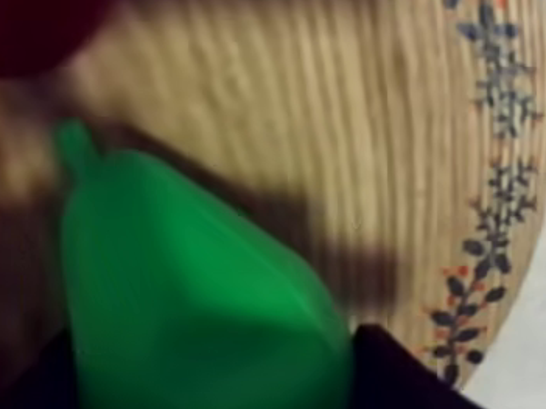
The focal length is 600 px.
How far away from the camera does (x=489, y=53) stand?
0.171m

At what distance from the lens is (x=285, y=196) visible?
176 millimetres

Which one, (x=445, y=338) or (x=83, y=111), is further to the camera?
(x=445, y=338)

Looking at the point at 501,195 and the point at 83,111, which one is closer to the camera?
the point at 83,111

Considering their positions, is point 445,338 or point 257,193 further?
point 445,338

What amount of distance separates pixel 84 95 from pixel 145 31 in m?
0.024

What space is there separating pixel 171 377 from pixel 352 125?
9.6cm

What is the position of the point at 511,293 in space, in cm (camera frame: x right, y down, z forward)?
(8.2, 3.0, 19.4)

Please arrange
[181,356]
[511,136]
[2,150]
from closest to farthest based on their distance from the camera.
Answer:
[181,356] → [2,150] → [511,136]

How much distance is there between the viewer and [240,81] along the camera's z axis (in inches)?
6.54

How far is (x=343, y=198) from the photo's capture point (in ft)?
0.586

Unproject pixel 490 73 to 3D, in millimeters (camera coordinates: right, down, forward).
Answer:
(67, -40, 173)

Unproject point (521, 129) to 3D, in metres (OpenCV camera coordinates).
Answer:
(0.079, -0.024, 0.179)

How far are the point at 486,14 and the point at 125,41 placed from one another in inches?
4.17

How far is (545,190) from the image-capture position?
185 mm

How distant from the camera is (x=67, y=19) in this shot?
0.399 ft

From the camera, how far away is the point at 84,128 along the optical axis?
16.0 centimetres

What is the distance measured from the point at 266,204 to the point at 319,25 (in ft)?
0.176

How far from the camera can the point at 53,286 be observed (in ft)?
0.564

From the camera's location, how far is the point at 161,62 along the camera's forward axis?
161 mm

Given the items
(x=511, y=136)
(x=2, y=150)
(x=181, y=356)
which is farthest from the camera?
(x=511, y=136)

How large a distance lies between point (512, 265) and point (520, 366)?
0.202ft

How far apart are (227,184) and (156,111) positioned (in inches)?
1.14
